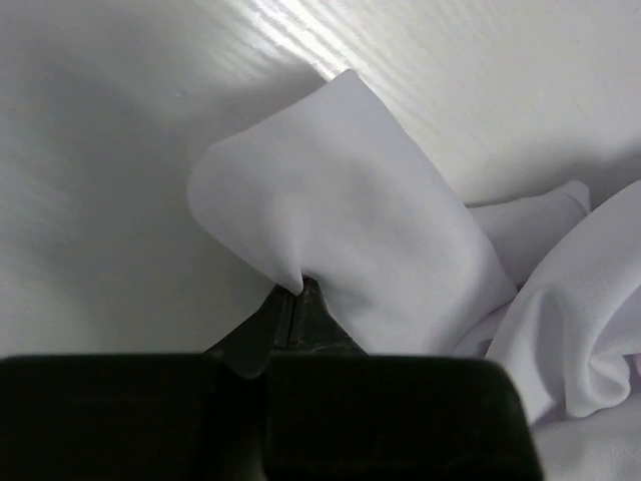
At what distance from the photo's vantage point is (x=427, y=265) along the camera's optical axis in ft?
0.45

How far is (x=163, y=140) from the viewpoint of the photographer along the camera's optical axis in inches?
4.53

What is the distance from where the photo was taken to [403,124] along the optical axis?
13.3cm

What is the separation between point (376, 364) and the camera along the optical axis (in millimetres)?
34

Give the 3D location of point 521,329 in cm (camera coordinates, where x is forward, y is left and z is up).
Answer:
(13.0, -6.9, -2.8)

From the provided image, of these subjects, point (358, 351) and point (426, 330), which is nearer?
point (358, 351)

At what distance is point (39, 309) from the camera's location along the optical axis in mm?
128

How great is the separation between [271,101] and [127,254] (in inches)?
2.64

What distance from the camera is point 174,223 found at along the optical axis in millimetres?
127

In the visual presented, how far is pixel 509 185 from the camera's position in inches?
6.23

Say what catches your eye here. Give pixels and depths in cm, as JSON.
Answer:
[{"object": "white cloth", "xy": [340, 210], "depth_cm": 12.8}]

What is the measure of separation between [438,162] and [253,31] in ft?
0.25

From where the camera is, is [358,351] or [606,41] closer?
[358,351]

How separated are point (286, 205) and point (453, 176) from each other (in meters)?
0.07

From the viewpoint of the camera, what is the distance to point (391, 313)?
14.3 centimetres

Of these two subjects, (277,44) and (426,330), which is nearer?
(277,44)

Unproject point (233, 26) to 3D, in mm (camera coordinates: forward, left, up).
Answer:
(107, 22, 60)
